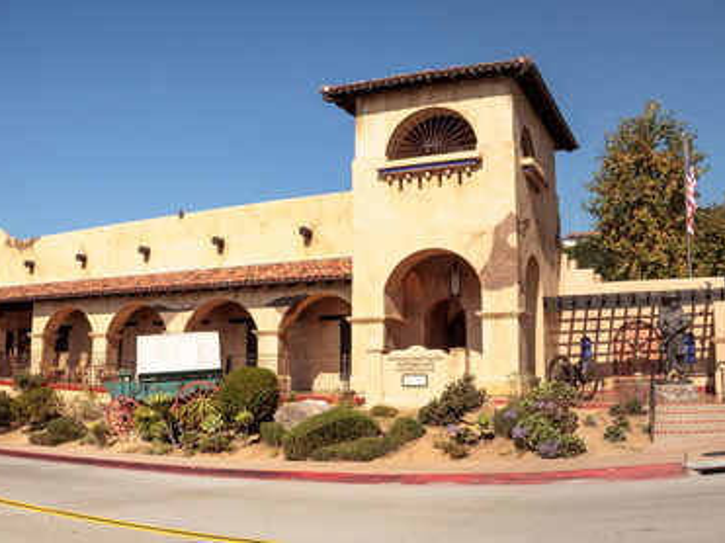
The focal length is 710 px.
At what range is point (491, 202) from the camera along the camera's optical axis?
1853 cm

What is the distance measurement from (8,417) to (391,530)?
18.5m

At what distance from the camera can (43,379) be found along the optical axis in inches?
1073

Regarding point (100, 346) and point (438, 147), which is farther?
point (100, 346)

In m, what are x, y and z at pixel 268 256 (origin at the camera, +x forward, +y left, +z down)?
(24.95, 3.19, -0.51)

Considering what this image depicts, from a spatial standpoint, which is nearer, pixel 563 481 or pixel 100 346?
pixel 563 481

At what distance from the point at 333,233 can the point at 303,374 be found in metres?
5.02

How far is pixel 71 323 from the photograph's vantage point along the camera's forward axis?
3147 centimetres

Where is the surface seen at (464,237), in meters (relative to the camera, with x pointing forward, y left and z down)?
(18.83, -2.74, -0.92)

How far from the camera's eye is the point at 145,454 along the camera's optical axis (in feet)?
59.8

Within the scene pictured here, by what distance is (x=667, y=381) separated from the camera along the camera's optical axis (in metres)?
15.8

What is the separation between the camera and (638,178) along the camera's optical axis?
1168 inches

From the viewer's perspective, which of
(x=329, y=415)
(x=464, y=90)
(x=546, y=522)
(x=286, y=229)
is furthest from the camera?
(x=286, y=229)

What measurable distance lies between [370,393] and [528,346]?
4.67 metres

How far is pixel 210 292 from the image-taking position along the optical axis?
24.7 meters

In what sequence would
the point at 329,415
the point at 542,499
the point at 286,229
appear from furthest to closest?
the point at 286,229, the point at 329,415, the point at 542,499

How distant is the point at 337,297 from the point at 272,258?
262 centimetres

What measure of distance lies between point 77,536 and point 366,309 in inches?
452

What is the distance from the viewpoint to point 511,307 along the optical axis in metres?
18.0

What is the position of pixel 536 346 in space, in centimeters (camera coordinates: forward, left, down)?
(2045, -513, 222)

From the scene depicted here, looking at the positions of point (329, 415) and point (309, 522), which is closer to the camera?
point (309, 522)

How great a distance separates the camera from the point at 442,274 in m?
21.7

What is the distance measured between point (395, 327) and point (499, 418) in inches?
264
